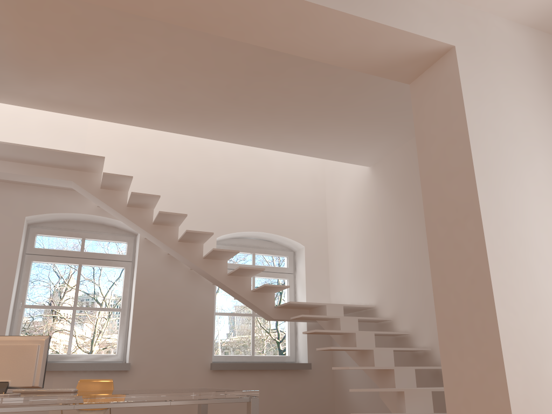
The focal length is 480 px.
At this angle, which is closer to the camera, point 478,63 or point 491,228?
point 491,228

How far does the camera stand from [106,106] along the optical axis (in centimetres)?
473

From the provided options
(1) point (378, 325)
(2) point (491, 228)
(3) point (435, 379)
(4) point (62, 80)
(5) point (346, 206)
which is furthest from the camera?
(5) point (346, 206)

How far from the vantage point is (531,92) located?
11.3 ft

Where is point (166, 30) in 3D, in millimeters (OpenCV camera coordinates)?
(-842, -1362, 3687)

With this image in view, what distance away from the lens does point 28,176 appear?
16.7 feet

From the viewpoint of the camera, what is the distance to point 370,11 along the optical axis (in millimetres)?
3045

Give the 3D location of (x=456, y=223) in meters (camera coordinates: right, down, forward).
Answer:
(1.15, 0.10, 3.05)

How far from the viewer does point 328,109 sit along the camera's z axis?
4.81 m

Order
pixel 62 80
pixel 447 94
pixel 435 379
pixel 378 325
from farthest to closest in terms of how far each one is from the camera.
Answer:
pixel 378 325, pixel 435 379, pixel 62 80, pixel 447 94

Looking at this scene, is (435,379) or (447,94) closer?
(447,94)

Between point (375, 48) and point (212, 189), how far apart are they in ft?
12.3

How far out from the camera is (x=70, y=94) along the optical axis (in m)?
4.52

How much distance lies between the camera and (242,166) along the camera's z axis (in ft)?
22.5

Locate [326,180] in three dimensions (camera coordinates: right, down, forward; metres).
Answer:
(0.77, -0.41, 7.30)

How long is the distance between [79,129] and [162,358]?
10.0 feet

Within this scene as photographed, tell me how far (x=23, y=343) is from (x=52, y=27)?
239 cm

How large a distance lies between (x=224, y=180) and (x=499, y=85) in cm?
409

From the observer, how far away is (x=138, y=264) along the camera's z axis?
589 cm

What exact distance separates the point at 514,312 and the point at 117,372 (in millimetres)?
4352

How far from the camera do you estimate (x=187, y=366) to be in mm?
5741

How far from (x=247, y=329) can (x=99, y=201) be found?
398cm

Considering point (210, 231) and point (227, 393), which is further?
point (210, 231)
